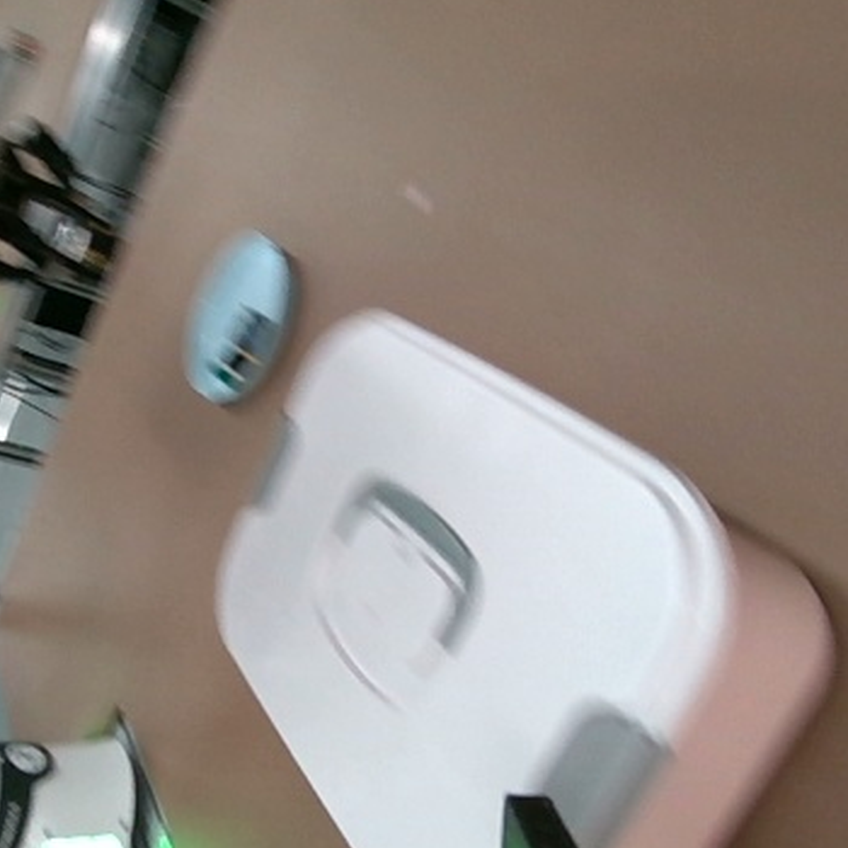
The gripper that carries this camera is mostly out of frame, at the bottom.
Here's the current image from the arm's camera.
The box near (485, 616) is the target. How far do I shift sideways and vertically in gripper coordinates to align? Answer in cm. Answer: 9.9 cm right and 3.5 cm down.
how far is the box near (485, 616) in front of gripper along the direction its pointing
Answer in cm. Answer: 25.8 cm.
